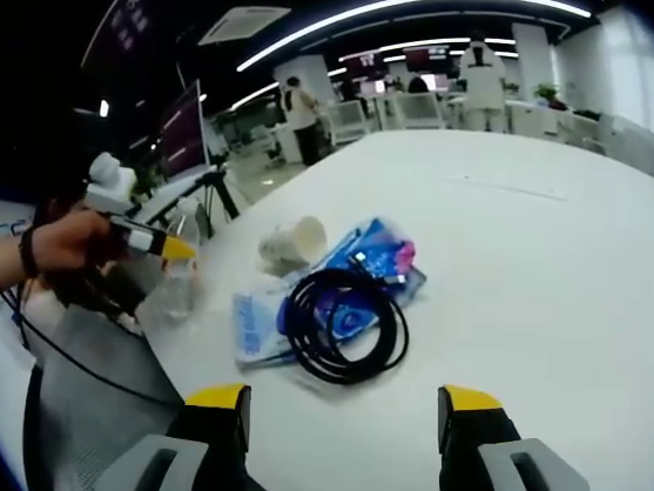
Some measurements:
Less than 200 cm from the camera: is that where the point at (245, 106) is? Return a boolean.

false

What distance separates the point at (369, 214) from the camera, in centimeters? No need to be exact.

Roughly 43 cm from the viewpoint.

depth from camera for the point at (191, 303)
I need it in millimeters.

369 mm, roughly.

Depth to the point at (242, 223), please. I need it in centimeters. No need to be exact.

58 cm.

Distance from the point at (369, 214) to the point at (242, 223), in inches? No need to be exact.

Around 12 in, point to point.

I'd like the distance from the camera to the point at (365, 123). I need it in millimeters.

Approximately 2641 mm.

